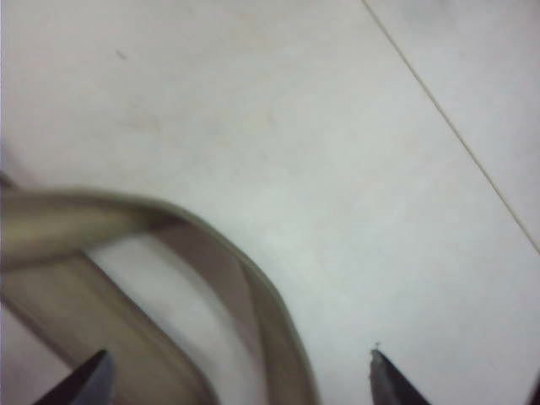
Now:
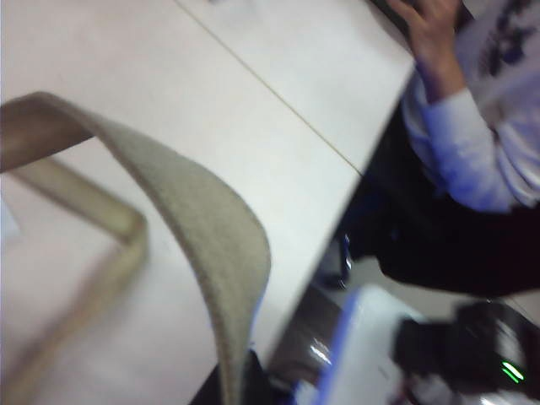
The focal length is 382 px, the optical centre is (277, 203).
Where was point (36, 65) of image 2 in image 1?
[83, 26]
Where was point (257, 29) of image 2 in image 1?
[454, 38]
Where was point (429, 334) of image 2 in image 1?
out of view
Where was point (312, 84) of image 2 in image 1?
[521, 140]
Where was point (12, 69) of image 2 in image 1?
[32, 25]
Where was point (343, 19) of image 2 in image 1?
out of view
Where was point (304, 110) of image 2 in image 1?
[507, 181]
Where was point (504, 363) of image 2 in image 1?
out of view
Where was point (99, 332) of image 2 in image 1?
out of view
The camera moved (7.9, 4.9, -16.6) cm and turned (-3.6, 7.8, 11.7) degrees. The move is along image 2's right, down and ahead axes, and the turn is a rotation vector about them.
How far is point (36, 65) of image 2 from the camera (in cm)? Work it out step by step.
Same point in image 1: (83, 26)
Lens distortion: small
Corrected for the turn = (83, 26) rotated by (3.6, -7.8, -11.7) degrees = (-35, 33)
Shift in x = -35 − 36 = -71 px
Pixels from centre = -35 − 277 = -312 px
Depth = (focal length × move right − pixels from centre × move ahead) ÷ shift = (382 × 7.9 − (-312) × (-16.6)) ÷ (-71) = (3017.8 − 5179.2) ÷ (-71) = -2161.4 ÷ (-71) = 30.4 cm
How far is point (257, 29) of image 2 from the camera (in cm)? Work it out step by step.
Same point in image 1: (454, 38)
Lens distortion: small
Corrected for the turn = (454, 38) rotated by (3.6, -7.8, -11.7) degrees = (361, -10)
Shift in x = 361 − 257 = 104 px
Pixels from centre = 361 − 277 = 84 px
Depth = (focal length × move right − pixels from centre × move ahead) ÷ shift = (382 × 7.9 − 84 × (-16.6)) ÷ 104 = (3017.8 − (-1394.4)) ÷ 104 = 4412.2 ÷ 104 = 42.4 cm
